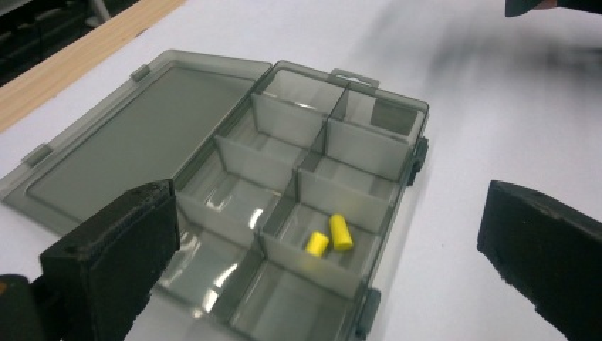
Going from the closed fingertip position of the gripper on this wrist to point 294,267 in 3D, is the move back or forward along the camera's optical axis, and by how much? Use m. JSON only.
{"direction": "forward", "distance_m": 0.073}

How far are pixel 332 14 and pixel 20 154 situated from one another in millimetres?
357

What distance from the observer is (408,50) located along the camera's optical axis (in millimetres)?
343

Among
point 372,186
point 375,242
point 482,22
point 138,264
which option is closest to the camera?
point 138,264

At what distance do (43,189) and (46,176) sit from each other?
0.48 inches

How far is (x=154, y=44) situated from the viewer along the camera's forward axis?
0.346 m

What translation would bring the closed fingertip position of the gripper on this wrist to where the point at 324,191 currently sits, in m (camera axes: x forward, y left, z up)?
(0.084, -0.005, -0.007)

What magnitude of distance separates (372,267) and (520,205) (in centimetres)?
9.6

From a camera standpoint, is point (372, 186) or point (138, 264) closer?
point (138, 264)

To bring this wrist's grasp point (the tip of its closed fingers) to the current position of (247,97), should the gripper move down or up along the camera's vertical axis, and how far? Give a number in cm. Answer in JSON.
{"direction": "up", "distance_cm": 6.2}

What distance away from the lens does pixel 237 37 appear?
35.6cm

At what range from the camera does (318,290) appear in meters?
0.187

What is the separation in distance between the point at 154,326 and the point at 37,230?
11.3 centimetres

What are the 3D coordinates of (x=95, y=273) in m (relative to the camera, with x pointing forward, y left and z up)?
(0.055, 0.036, -0.019)

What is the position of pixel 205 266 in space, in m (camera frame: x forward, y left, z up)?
(0.195, 0.060, -0.061)

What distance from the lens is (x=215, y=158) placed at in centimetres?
23.7

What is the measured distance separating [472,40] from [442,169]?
20.8cm

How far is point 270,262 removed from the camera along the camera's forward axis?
196 mm

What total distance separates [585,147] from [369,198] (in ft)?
0.731

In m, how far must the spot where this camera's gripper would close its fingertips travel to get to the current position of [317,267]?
0.074

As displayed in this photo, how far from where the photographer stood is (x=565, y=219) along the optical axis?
2.55 inches

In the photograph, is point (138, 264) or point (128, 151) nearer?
point (138, 264)

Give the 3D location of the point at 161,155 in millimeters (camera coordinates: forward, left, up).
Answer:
(246, 111, 11)

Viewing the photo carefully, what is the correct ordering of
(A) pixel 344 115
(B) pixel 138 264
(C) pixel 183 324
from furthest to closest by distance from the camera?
(A) pixel 344 115
(C) pixel 183 324
(B) pixel 138 264

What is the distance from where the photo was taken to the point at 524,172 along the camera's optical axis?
24.4cm

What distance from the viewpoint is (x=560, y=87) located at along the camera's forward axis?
0.308m
